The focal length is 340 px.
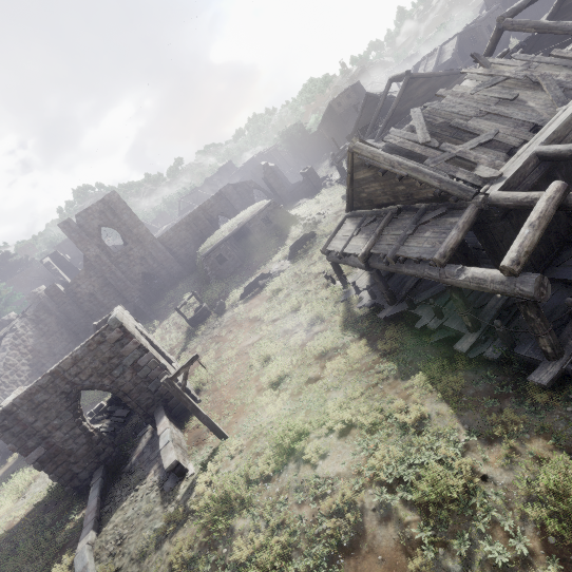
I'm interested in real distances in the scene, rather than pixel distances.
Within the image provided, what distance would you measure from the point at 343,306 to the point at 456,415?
900 cm

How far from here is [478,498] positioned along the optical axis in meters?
6.89

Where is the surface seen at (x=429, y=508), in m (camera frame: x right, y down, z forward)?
(2.91, 4.47, 7.01)

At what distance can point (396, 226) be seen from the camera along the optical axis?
42.0 feet

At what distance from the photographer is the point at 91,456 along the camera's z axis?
15582 mm

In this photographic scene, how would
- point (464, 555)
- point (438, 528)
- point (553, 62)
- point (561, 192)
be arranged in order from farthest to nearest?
point (553, 62) > point (561, 192) > point (438, 528) > point (464, 555)

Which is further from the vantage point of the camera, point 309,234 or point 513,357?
point 309,234

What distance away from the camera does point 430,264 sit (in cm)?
1011

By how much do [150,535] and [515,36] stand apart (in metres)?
62.6

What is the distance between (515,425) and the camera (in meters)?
7.49

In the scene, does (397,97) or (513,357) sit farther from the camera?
(397,97)

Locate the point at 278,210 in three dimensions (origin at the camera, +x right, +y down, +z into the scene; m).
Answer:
(-0.68, -7.17, 31.30)

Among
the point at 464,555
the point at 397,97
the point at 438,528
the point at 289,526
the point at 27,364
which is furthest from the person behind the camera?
the point at 27,364

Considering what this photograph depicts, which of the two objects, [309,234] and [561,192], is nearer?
[561,192]

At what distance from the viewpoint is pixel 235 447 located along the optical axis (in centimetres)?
1240

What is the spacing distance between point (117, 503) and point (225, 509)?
227 inches

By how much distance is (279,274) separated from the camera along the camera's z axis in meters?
25.1

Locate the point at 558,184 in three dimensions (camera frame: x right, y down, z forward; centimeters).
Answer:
(644, -242, 753)

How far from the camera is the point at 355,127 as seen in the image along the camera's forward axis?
3746cm

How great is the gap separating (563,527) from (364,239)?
10.7 m

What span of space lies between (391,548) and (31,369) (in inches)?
1205

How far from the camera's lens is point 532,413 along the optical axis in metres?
7.59

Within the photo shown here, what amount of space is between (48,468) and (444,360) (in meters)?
16.3
